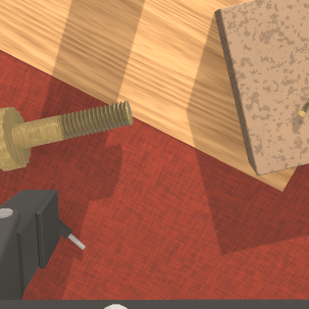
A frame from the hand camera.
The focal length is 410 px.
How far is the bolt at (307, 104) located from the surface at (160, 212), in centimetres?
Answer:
15.2
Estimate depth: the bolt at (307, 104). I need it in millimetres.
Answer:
286
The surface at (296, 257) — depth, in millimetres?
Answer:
364
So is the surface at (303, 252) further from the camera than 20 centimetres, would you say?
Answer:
yes
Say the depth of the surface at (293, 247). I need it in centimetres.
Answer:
36.2
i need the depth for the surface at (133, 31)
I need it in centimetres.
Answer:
31.7
